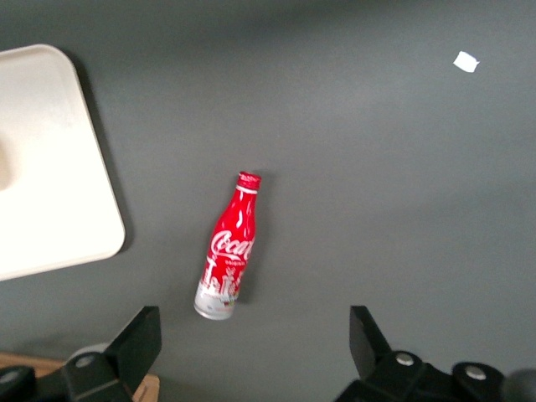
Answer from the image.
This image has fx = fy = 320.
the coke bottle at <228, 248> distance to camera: 38.6cm.
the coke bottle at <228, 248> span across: 5.1cm.
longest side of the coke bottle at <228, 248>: 19.0cm.
